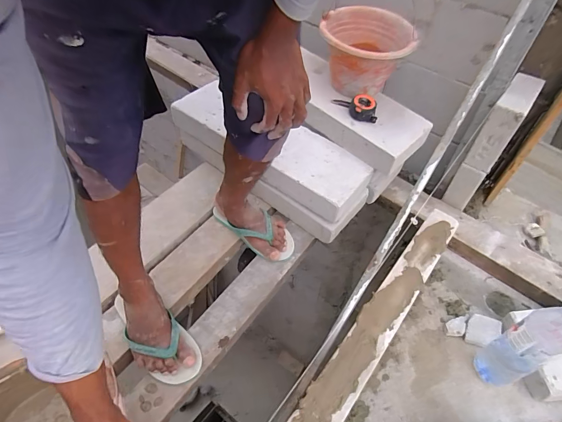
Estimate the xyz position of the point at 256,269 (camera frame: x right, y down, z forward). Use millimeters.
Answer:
(-65, 154, 904)

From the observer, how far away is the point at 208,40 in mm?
529

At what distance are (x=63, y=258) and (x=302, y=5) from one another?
1.334 ft

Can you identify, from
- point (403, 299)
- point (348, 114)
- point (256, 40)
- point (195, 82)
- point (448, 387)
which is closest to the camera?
point (256, 40)

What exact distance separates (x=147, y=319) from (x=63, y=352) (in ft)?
1.24

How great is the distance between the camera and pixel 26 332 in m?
0.34

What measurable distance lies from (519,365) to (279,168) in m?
0.70

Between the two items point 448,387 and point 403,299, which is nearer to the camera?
point 403,299

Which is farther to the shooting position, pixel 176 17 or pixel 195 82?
pixel 195 82

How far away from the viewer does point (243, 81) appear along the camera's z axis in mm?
515

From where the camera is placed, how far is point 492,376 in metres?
0.78

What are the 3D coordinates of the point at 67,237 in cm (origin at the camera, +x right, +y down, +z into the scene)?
(-20.7, 2.6, 34.1)

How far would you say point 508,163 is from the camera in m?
1.08

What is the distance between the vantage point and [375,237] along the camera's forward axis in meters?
1.66

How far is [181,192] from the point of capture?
1.07 m

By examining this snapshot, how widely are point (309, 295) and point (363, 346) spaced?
76.76 inches

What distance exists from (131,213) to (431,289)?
0.81 m

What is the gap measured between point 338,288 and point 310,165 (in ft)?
4.58

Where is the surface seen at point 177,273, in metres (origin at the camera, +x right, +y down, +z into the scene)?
(-0.262, 0.159, 0.875)

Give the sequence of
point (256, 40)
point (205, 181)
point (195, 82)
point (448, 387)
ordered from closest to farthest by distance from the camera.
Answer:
point (256, 40), point (448, 387), point (205, 181), point (195, 82)

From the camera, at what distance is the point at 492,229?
3.408 feet

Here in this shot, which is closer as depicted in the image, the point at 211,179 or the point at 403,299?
the point at 403,299

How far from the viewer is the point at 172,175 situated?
265.3 centimetres
